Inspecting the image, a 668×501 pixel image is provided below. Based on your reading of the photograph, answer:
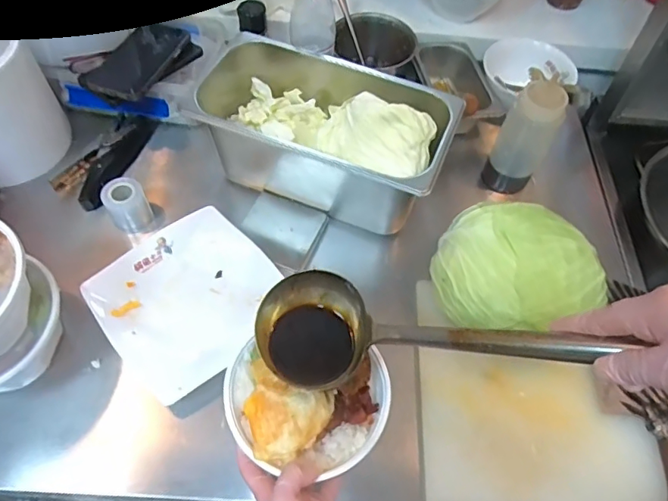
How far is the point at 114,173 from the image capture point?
747mm

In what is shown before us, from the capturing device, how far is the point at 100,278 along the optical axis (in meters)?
0.62

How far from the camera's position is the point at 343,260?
76.3 cm

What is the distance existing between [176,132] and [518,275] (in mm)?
573

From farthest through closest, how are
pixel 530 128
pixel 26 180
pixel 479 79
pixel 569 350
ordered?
pixel 479 79
pixel 26 180
pixel 530 128
pixel 569 350

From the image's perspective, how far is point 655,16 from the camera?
2.482 ft

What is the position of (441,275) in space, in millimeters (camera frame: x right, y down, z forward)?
(124, 29, 593)

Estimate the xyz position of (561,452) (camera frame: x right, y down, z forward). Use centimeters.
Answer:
(24.8, 22.0, 55.8)

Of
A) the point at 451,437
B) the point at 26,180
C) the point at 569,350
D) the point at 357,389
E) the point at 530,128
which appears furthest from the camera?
the point at 26,180

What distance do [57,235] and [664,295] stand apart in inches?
30.69

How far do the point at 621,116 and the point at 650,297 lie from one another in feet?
2.25

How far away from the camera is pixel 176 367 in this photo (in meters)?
0.62

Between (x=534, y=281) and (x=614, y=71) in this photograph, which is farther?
(x=614, y=71)

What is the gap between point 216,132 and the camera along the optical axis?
0.66m

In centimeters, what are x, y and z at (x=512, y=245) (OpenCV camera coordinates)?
(19.9, -0.6, 57.3)

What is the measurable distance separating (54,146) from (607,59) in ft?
2.96

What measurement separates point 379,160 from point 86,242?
1.553 ft

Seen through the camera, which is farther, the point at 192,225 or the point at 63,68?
the point at 63,68

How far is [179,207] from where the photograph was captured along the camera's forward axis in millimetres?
852

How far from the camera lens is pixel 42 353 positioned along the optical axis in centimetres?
56.3

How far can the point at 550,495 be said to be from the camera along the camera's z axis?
1.755ft

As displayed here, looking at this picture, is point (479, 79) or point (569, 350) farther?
point (479, 79)

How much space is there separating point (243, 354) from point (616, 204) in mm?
655
